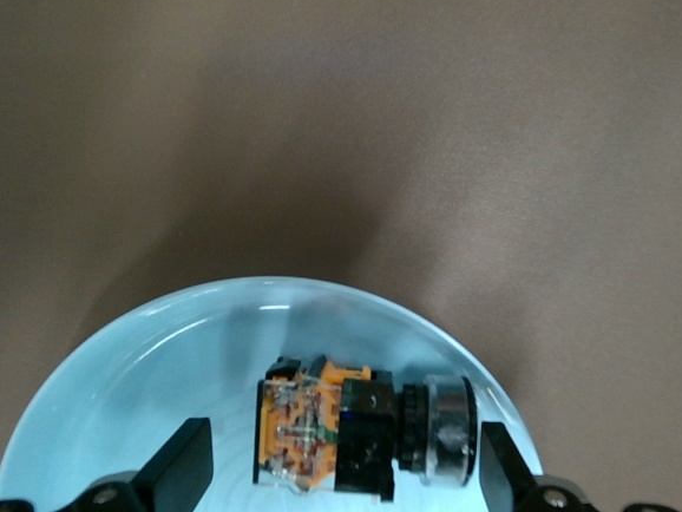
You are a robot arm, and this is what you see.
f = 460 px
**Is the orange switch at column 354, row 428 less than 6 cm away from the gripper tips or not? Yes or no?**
Yes.

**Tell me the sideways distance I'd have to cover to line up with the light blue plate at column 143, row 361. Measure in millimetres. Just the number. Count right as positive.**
-71

